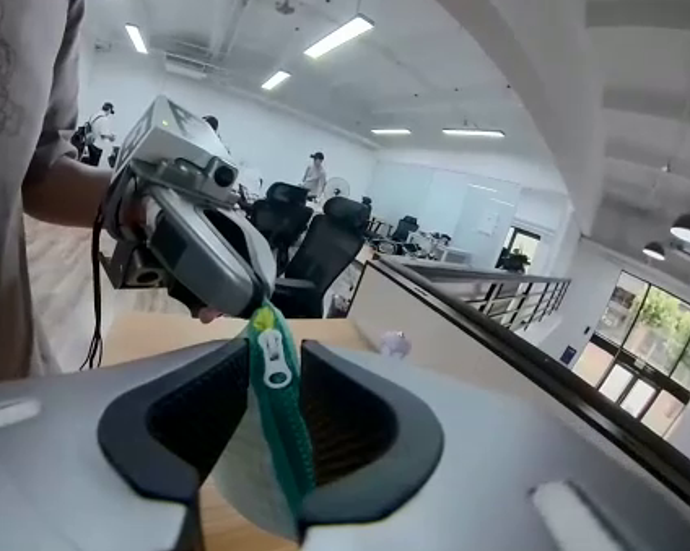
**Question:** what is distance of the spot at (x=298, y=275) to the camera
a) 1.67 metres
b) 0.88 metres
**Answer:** a

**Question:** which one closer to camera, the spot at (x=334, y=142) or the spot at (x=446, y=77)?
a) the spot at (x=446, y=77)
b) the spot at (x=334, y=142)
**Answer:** a

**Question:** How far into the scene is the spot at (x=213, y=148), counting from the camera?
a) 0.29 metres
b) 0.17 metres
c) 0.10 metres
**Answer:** b

